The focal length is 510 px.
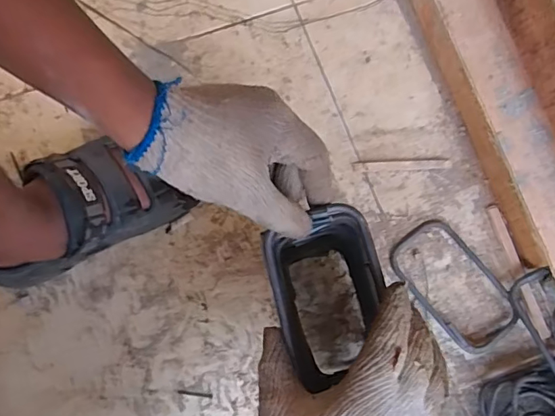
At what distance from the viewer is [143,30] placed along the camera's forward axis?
0.643 m

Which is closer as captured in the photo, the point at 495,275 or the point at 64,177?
the point at 64,177

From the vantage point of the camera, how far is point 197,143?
0.320m

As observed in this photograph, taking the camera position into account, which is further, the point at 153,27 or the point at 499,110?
the point at 153,27

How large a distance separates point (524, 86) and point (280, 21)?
0.300 meters

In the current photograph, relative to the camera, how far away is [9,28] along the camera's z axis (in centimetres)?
27.6

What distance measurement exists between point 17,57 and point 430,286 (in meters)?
0.454

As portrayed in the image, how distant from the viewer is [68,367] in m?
0.557

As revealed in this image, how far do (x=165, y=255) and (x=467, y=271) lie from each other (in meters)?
0.342

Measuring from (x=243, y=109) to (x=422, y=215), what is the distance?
1.048 ft

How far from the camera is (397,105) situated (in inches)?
24.01

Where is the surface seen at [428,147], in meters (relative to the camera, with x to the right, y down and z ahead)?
(0.181, -0.072, 0.595)

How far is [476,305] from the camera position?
55.4 cm

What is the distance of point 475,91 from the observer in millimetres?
547

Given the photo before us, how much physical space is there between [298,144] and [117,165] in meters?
0.276

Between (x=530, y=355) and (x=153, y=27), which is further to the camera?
(x=153, y=27)

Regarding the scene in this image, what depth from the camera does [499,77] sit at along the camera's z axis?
0.546m

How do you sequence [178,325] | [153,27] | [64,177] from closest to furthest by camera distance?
[64,177], [178,325], [153,27]

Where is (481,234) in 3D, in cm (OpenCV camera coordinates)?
(23.5, 3.1, 57.2)

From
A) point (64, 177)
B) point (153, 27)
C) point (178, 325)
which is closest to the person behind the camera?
point (64, 177)

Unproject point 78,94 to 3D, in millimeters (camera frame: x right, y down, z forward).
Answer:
(-117, -67, 302)

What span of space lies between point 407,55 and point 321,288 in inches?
12.17

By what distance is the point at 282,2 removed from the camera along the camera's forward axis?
64.3 cm
